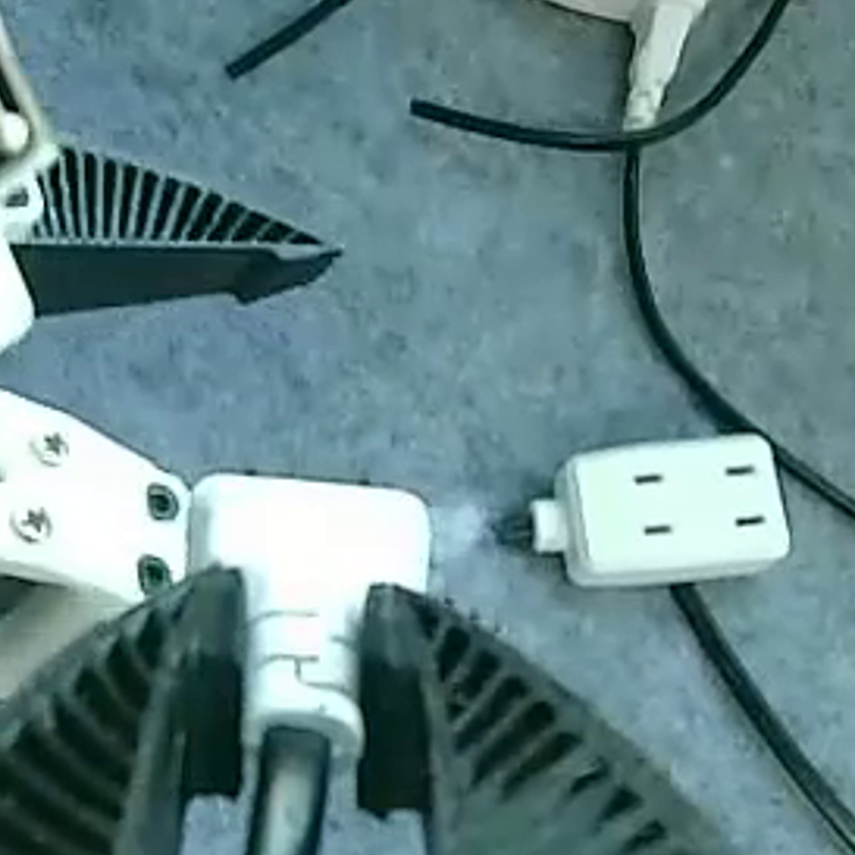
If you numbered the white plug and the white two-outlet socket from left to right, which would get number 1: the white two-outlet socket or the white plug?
the white plug
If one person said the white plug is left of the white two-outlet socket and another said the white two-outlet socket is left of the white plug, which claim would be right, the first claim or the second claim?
the first claim
